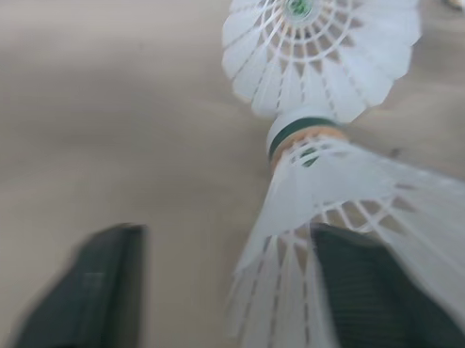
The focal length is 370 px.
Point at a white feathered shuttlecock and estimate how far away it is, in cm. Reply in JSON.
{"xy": [326, 39], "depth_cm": 14.2}
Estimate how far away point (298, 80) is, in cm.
14.3
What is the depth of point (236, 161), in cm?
13.6
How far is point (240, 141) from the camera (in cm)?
14.2
